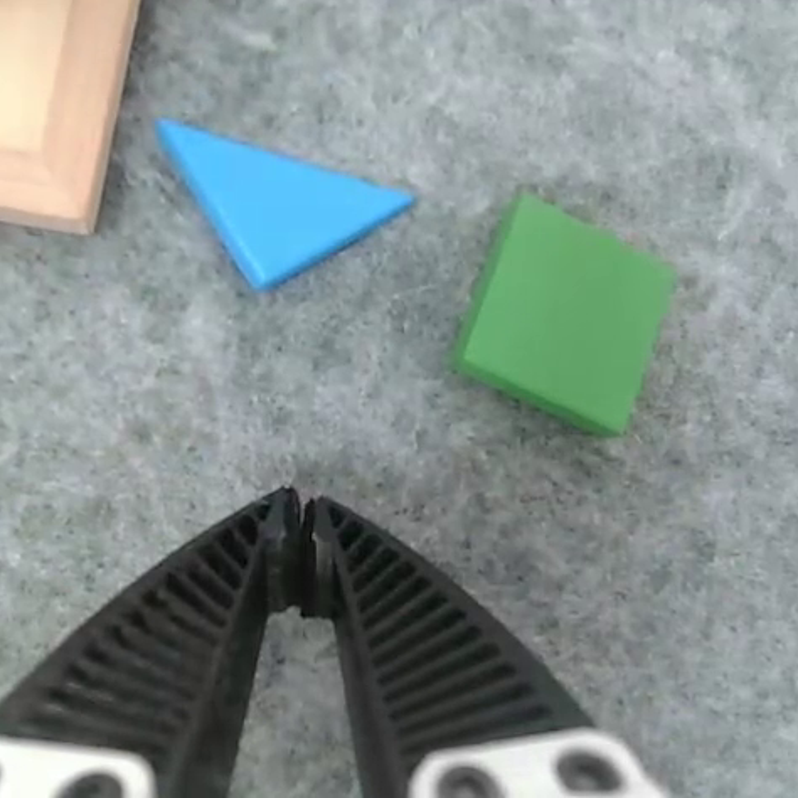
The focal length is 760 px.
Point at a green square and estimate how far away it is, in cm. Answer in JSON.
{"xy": [566, 308], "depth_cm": 14.3}
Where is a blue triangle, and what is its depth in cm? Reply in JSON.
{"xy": [275, 207], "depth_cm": 13.6}
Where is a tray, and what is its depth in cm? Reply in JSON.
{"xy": [59, 160], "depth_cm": 12.9}
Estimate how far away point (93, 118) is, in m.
0.131
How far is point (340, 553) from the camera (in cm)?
11.3
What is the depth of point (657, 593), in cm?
15.0
